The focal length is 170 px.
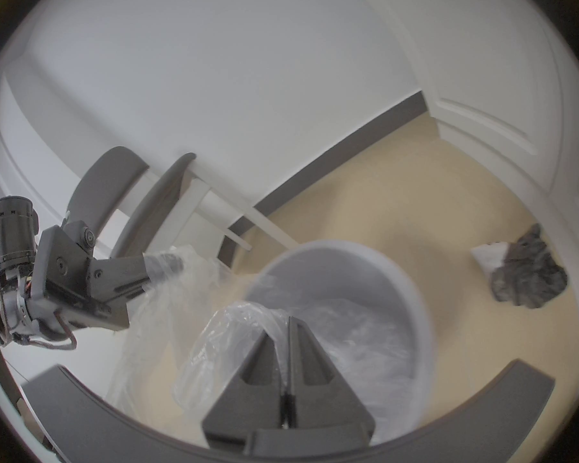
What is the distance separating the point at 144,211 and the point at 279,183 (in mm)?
595

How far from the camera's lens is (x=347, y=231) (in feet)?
1.553

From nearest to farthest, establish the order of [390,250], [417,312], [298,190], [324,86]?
1. [417,312]
2. [390,250]
3. [324,86]
4. [298,190]

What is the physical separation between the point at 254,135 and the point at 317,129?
0.248 metres

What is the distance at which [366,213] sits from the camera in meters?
0.460

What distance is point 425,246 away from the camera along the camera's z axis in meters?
0.296

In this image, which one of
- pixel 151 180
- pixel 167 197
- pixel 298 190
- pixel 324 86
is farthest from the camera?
pixel 298 190

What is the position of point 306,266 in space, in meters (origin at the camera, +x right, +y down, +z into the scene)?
(0.021, 0.044, 0.206)

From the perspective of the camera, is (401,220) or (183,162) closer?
(183,162)

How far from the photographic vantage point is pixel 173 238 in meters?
0.290

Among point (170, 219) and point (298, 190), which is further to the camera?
point (298, 190)

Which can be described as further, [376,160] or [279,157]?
[279,157]

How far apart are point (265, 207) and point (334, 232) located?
0.451 m

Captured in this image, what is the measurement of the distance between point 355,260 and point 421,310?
2.87 inches

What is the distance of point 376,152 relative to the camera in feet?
1.871

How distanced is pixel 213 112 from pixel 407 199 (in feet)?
2.383

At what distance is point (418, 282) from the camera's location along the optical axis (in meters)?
0.271

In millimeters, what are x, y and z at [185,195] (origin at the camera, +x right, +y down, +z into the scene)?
(-220, -76, 310)

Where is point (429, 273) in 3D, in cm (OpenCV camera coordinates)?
(27.5, 8.1, 26.4)

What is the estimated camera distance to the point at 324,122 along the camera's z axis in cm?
56.0

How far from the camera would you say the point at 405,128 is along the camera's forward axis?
518mm

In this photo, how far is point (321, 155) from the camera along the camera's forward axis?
657mm

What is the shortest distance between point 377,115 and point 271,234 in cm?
60.5
